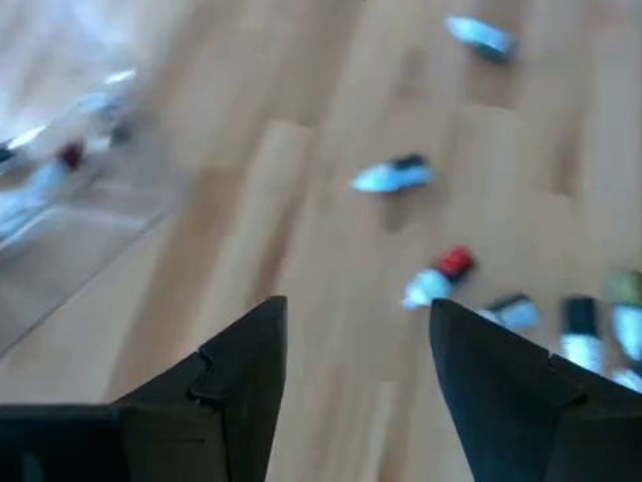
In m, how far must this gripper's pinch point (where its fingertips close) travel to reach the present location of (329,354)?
0.164

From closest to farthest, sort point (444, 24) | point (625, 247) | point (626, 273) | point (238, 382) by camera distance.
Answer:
point (238, 382) → point (626, 273) → point (625, 247) → point (444, 24)

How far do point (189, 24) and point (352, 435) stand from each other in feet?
1.194

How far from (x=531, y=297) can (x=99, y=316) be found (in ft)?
0.921

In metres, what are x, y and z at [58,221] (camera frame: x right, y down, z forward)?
(-0.197, -0.014, 0.325)

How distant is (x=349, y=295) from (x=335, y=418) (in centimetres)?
7.4

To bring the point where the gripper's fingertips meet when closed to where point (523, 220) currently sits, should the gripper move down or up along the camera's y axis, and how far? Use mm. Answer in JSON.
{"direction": "up", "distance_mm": 34}

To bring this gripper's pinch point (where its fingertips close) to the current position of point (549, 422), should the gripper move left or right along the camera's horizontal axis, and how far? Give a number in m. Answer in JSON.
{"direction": "right", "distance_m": 0.021}

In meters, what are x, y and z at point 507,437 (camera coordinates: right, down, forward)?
(0.031, 0.033, 0.072)

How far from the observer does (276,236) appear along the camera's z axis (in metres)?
0.300

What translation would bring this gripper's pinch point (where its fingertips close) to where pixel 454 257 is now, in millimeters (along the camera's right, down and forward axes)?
(69, -10, 152)

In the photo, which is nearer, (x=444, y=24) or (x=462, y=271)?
(x=462, y=271)

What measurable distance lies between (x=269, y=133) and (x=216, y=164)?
4.7 centimetres

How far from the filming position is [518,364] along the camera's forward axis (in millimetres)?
71

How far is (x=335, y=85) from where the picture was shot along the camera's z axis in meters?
0.345

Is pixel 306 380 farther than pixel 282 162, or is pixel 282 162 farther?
pixel 282 162

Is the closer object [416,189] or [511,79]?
[416,189]

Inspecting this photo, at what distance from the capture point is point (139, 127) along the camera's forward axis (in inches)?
13.81

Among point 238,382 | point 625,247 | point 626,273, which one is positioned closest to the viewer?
point 238,382

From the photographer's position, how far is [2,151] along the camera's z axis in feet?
1.109

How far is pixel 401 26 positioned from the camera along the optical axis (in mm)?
361

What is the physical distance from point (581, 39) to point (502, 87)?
8.0 centimetres

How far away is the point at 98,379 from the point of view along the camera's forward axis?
276 mm

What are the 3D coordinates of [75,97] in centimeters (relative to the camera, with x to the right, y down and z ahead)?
(-21.0, -12.3, 37.1)

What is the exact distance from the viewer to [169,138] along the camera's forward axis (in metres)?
0.343

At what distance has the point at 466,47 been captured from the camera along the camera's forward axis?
0.345 m

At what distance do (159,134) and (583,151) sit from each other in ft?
1.035
